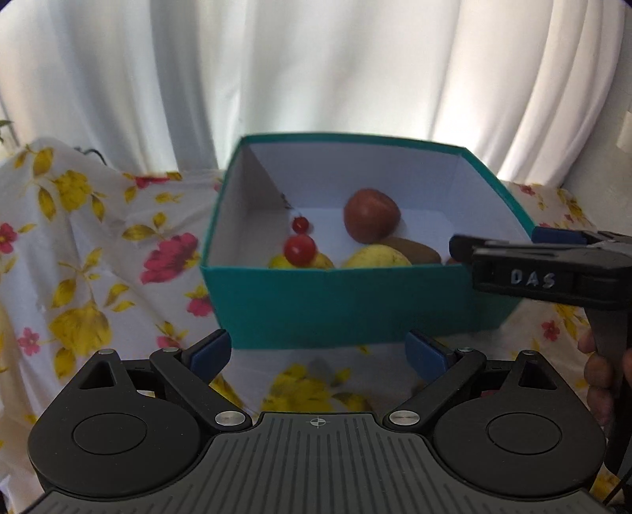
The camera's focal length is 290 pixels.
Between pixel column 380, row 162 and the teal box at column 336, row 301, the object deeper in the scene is pixel column 380, row 162.
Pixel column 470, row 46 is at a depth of three hundred eleven millimetres.
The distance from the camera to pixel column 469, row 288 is two hundred four millimetres.
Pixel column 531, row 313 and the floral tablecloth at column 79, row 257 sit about five hundred thirty-five millimetres from each other.
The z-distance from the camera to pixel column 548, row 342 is two hundred fifty-five millimetres.
